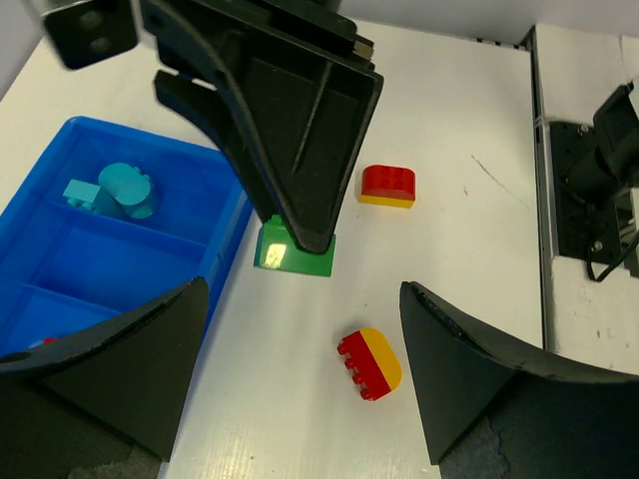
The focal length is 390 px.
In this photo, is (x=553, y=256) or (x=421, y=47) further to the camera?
(x=421, y=47)

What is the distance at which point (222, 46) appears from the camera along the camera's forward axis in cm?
15.0

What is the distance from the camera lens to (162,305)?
113 mm

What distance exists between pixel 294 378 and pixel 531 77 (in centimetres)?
53.9

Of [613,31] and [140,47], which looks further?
[613,31]

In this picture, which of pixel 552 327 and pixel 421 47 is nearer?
pixel 552 327

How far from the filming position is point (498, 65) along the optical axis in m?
0.573

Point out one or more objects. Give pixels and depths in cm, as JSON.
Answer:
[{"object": "red-and-yellow brick", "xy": [369, 362], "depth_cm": 37.0}, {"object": "bricks", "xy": [115, 191], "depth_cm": 41.6}]

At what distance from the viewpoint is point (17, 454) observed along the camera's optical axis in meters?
0.062

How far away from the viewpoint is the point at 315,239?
0.160m

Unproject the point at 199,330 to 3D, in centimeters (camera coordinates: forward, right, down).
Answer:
(14.3, -4.3, 3.3)

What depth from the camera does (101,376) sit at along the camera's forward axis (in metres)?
0.079

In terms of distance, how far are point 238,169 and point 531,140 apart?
0.474 metres

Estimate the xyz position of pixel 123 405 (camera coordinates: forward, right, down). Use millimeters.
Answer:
(88, -44, 37)

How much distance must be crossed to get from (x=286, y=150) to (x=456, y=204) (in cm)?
36.6

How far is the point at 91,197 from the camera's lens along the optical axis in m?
0.378

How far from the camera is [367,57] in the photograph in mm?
170

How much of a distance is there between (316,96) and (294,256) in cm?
6.8
